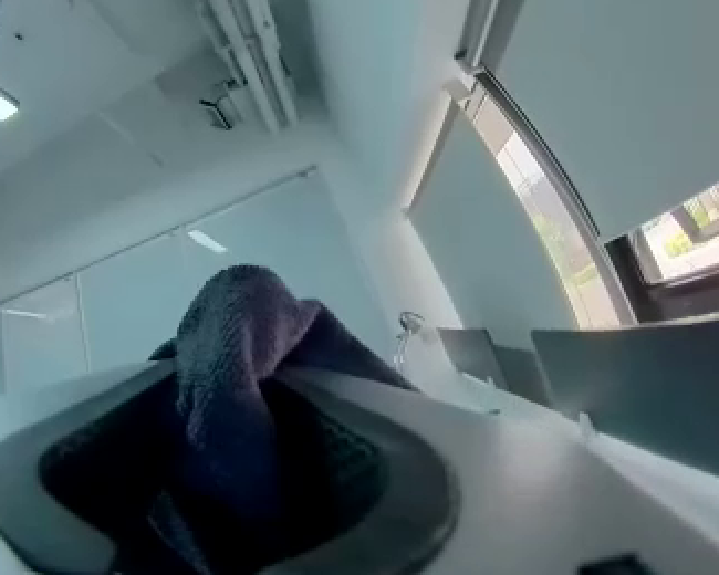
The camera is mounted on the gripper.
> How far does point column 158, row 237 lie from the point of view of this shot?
Around 2.51 meters.
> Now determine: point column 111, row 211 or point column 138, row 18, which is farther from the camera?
Point column 111, row 211, by depth.
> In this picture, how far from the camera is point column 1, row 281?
Estimated at 2.32 meters.
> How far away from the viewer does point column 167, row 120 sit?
Around 2.56 meters.
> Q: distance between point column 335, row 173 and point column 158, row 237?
roughly 1.64 meters
